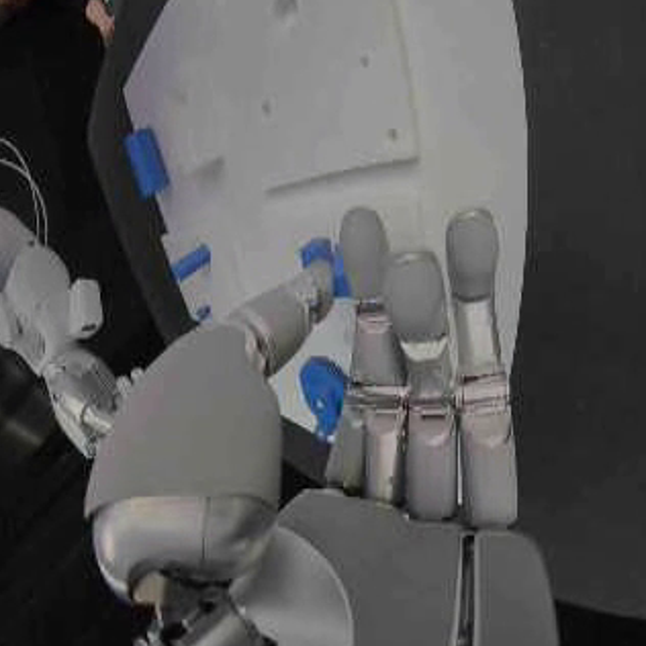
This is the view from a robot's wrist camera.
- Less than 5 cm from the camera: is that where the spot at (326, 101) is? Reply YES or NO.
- NO.
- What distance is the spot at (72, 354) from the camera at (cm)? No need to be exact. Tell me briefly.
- In this image, the depth of the spot at (72, 354) is roughly 25 cm.
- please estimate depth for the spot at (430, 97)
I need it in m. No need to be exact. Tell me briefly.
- The distance between the lens and the spot at (430, 97) is 0.11 m.
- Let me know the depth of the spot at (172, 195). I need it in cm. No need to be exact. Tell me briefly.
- Along the camera's viewing axis, the spot at (172, 195) is 29 cm out.
